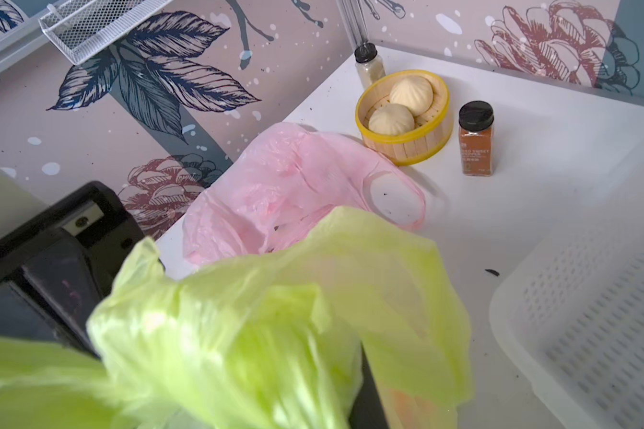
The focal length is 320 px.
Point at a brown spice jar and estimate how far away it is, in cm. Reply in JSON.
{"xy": [476, 114], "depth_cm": 42.5}
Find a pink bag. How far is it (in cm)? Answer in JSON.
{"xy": [300, 171], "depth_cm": 61.5}
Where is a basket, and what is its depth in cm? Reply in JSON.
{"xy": [409, 147], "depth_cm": 52.1}
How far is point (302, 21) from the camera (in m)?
0.775
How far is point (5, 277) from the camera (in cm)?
13.9
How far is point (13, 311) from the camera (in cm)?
13.5
